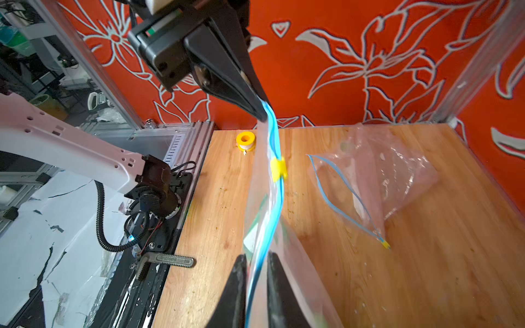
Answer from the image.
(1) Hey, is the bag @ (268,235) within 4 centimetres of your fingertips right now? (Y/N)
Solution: Y
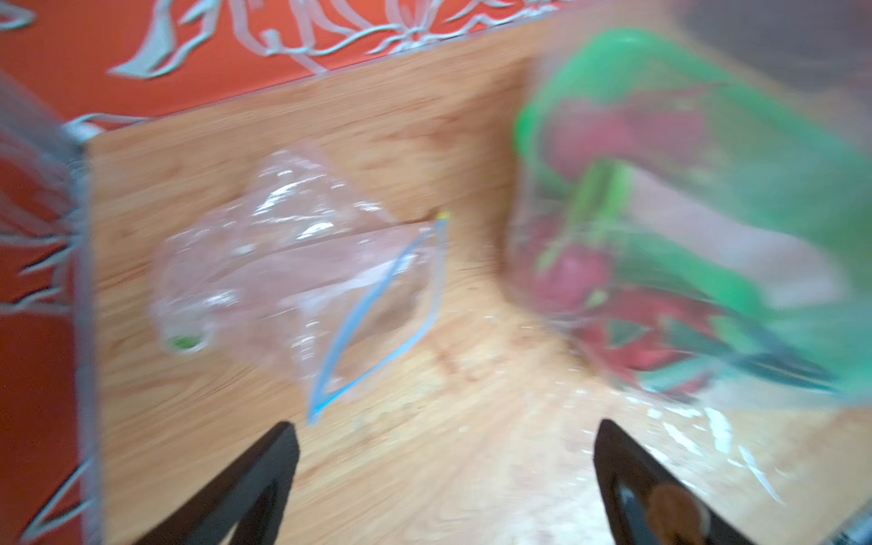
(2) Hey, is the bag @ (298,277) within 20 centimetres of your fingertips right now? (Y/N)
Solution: N
